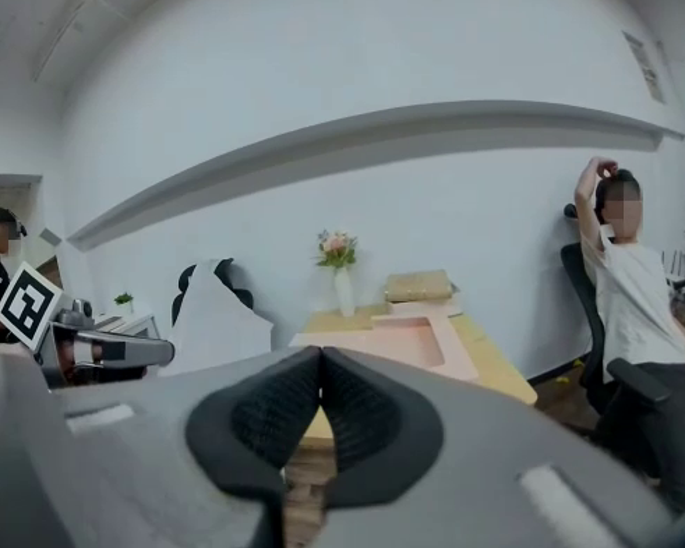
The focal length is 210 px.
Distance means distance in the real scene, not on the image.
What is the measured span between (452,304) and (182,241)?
134.4cm

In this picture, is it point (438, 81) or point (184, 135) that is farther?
point (184, 135)

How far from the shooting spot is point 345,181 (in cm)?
82.7

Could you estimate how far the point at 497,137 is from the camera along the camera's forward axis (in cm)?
70.7

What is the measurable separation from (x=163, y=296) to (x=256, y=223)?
864 mm

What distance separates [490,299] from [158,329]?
6.607 feet

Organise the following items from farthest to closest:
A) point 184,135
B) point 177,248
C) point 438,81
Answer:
1. point 177,248
2. point 184,135
3. point 438,81

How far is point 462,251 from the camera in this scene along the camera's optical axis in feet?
2.804

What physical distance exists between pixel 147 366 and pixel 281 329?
0.904 meters

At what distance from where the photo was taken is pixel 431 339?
0.618 m

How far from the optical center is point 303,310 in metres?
0.998

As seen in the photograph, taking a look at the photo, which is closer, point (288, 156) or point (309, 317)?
point (288, 156)

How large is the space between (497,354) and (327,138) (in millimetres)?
966

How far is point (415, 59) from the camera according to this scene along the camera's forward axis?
1.746 feet

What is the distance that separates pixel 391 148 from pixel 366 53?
39.8cm

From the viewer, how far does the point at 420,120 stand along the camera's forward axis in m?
0.715

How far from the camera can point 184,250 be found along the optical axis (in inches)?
39.04

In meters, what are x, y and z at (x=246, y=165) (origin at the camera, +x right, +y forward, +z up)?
(-0.450, 0.840, 0.505)

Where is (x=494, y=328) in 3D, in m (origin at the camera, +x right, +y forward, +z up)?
(0.744, 0.932, -0.284)

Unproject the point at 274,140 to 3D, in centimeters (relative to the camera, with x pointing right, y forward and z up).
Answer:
(-26.1, 68.7, 51.7)

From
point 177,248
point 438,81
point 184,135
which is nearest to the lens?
point 438,81

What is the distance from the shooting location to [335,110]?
2.017ft
